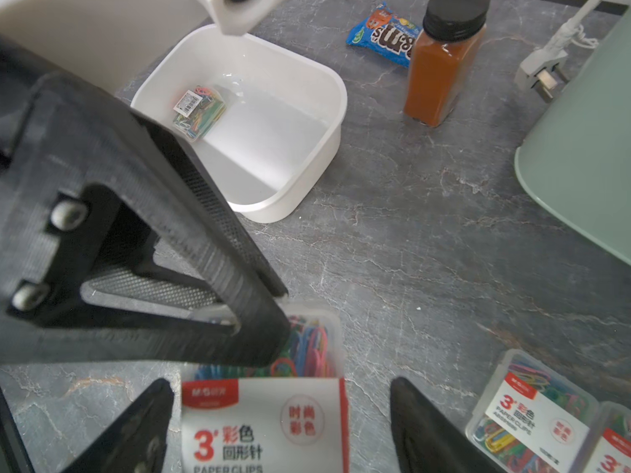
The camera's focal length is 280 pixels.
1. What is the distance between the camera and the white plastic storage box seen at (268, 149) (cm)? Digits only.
34.3
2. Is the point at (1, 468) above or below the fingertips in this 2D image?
below
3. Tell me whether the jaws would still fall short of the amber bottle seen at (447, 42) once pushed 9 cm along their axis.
yes
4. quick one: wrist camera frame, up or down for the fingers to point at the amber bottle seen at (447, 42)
up
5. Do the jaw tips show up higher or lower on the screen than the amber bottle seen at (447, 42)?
lower
